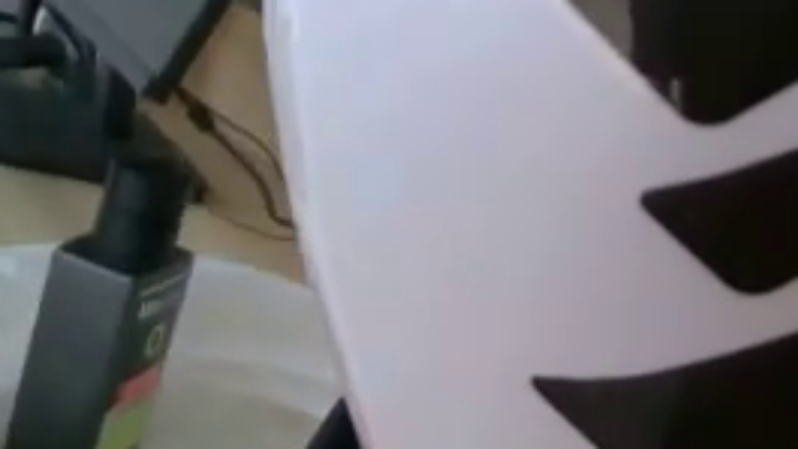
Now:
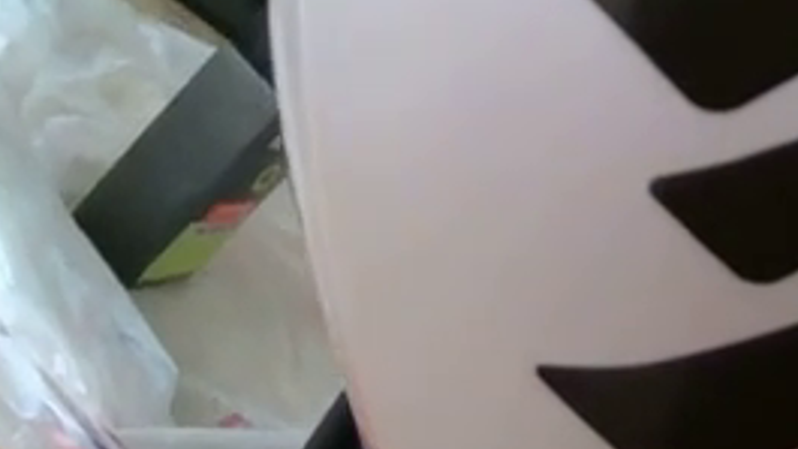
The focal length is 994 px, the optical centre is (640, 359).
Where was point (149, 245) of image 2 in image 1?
[82, 443]
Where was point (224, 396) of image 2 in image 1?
out of view
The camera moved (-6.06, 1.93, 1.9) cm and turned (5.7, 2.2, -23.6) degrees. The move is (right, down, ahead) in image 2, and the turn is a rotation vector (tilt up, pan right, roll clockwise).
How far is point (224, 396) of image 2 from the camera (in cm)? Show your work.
Match in image 1: out of view, so can't triangulate
Estimated depth ≈ 36.9 cm
